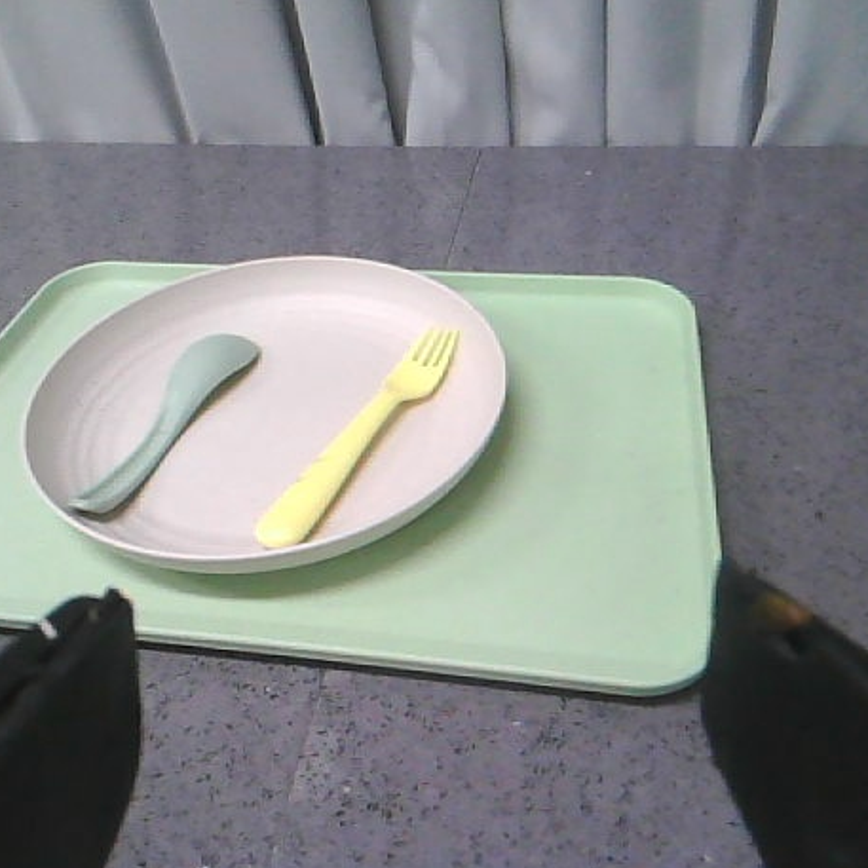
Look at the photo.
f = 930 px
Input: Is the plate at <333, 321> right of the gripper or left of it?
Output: left
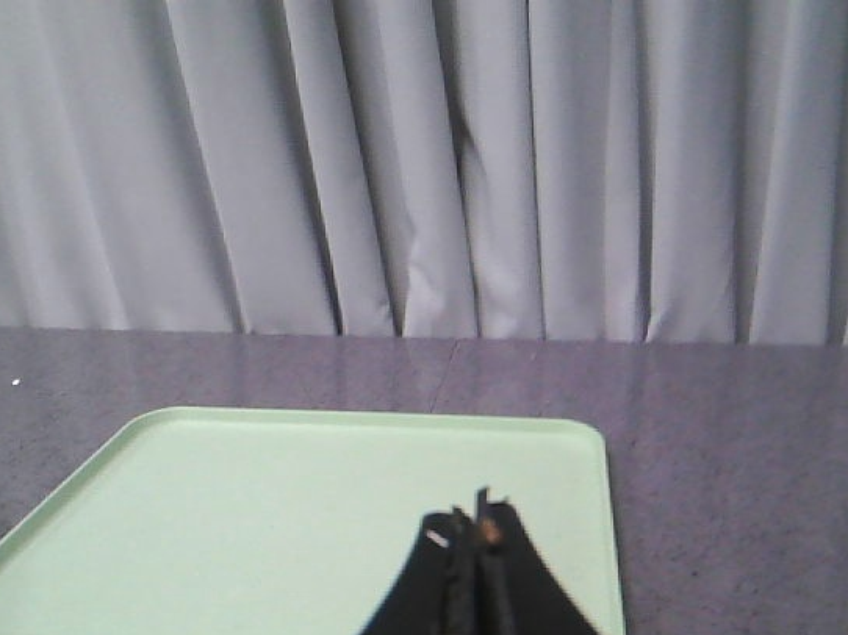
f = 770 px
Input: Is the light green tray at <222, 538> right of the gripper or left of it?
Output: left
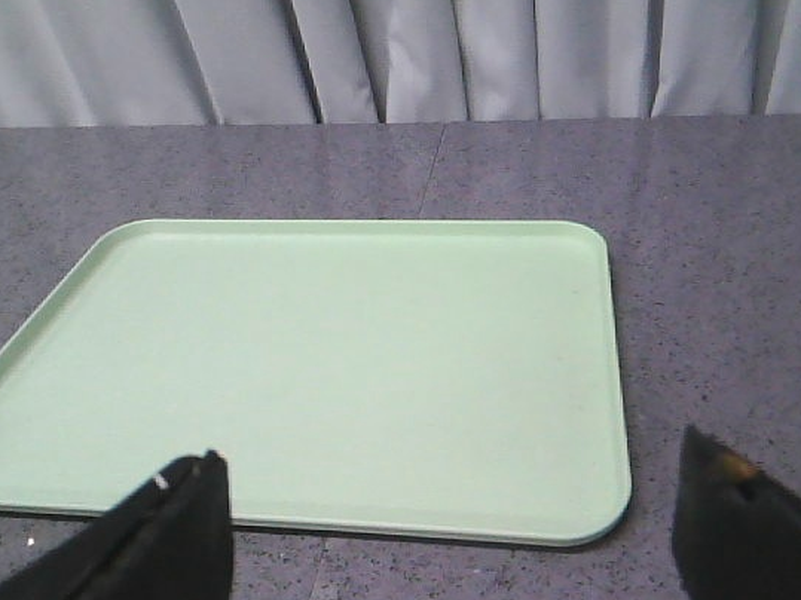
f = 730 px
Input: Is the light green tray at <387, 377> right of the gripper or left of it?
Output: left
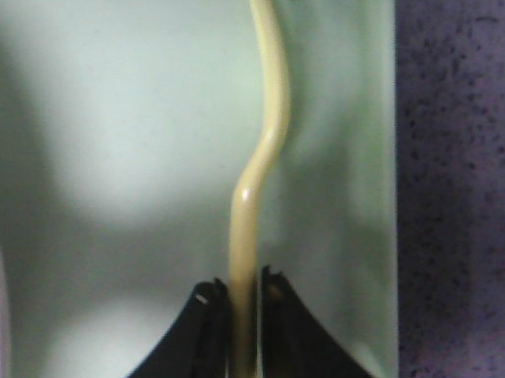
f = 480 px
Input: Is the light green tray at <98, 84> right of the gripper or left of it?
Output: left
